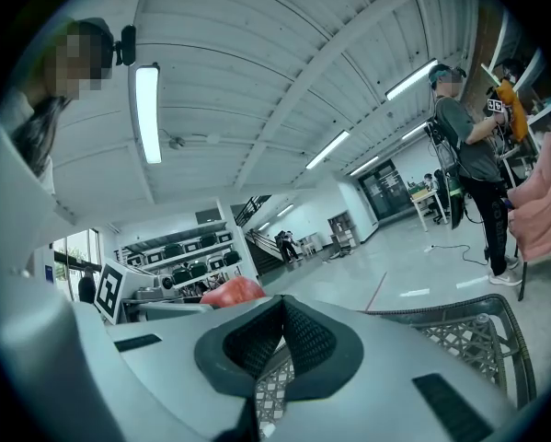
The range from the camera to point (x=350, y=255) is 3.63 m.
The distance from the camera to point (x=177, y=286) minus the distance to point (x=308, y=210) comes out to -3.29 m.
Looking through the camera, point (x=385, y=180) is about 4.53 m away.
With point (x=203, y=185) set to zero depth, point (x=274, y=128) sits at -1.03 m.
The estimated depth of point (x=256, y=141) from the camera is 2.34 m.
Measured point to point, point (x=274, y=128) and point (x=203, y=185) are 2.09 m apart.
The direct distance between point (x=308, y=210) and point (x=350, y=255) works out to 2.29 m.
